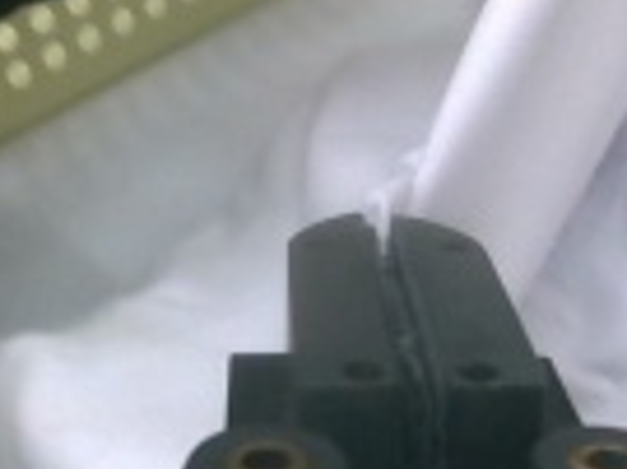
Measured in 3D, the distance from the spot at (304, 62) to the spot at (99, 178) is 0.091 meters.
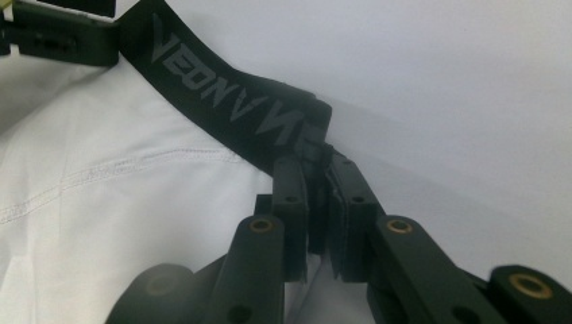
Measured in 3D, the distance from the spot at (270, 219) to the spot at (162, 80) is 0.131 meters.
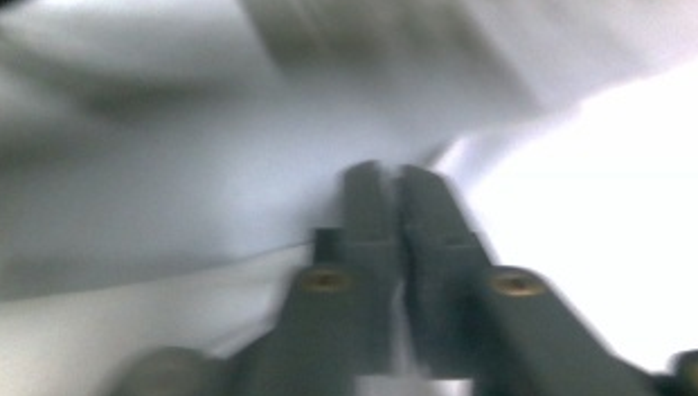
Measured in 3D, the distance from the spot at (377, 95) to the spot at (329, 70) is 0.016 meters.
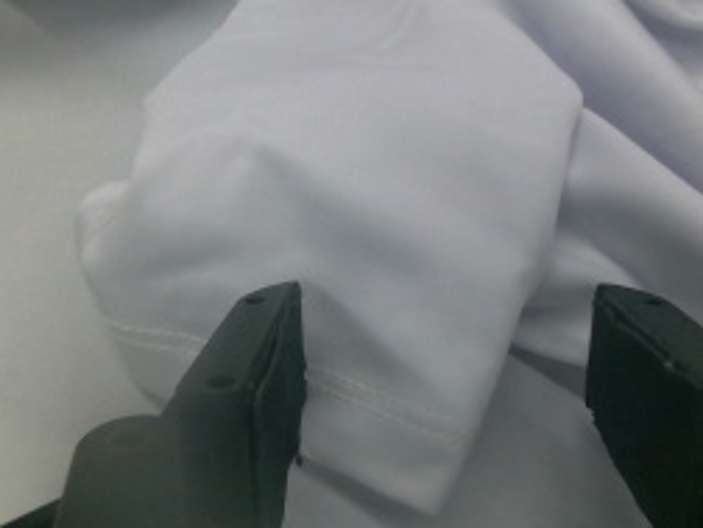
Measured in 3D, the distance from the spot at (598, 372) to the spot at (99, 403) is 0.097 meters.
